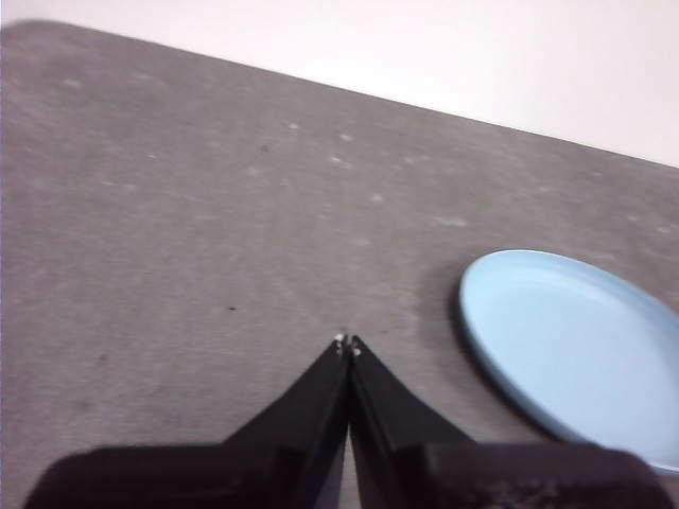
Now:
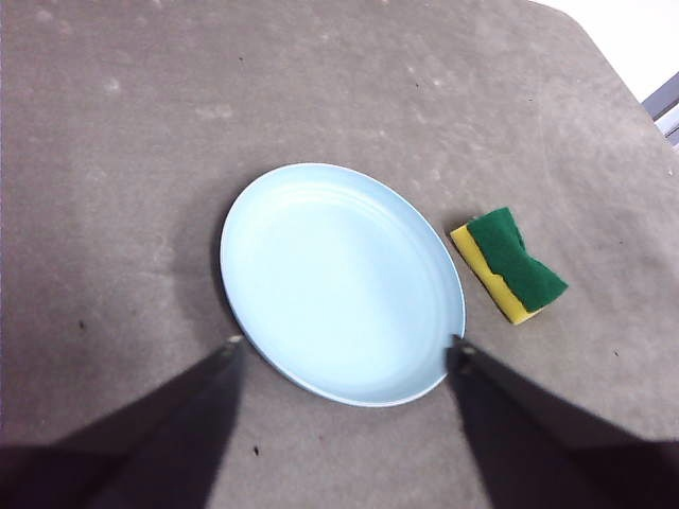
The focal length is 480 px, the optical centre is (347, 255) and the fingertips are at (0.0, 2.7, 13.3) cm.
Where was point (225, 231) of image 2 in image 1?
[462, 289]
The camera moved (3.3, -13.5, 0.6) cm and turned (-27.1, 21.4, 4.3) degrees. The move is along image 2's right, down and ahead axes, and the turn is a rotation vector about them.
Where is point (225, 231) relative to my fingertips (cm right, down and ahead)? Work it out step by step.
Match in image 1: (462, 289)
Lens distortion: small
With the camera's turn undone = (462, 289) rotated by (27.1, -21.4, -4.3) degrees = (272, 47)
Parallax in y = 47 - 231 = -184 px
Pixels from centre = 47 - 255 = -208 px
Depth = (focal length * move down - pixels from centre * move ahead) / parallax = (480 * (-13.5) - (-208) * 0.6) / (-184) = (-6480 - (-124.8)) / (-184) = -6355.2 / (-184) = 34.5 cm
Right of the camera = (x - centre x) * depth / focal length = (225 - 347) * 34.5 / 480 = -8.8 cm
Down from the camera = (y - centre y) * depth / focal length = (231 - 255) * 34.5 / 480 = -1.7 cm
Offset = (right, down, depth) - fingertips = (-8.8, -1.7, 34.5) - (0.0, 2.7, 13.3) = (-8.8, -4.4, 21.2) cm
Between the fingers? no
